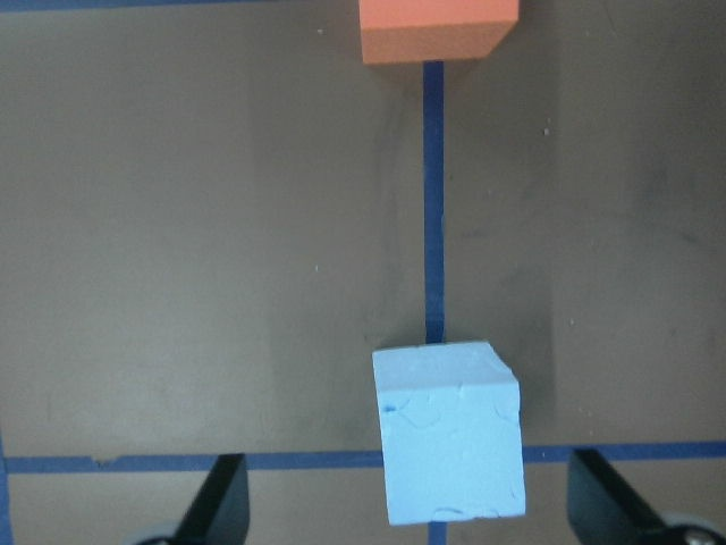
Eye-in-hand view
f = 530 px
Please report the distance between the lens and the spot at pixel (306, 266).
A: 9.4cm
B: 16.0cm
C: 27.1cm
D: 46.0cm
Answer: C
Check: the spot at pixel (217, 348) nearer than 15cm to camera?
A: Yes
B: No
Answer: B
Tell me how far into the scene the spot at pixel (625, 474) sits, measured from the camera.
A: 16.4cm
B: 9.4cm
C: 28.6cm
D: 5.4cm
Answer: C
How far away from the viewer does the spot at pixel (477, 110) sit?
A: 5.4cm
B: 56.0cm
C: 11.8cm
D: 25.7cm
Answer: D
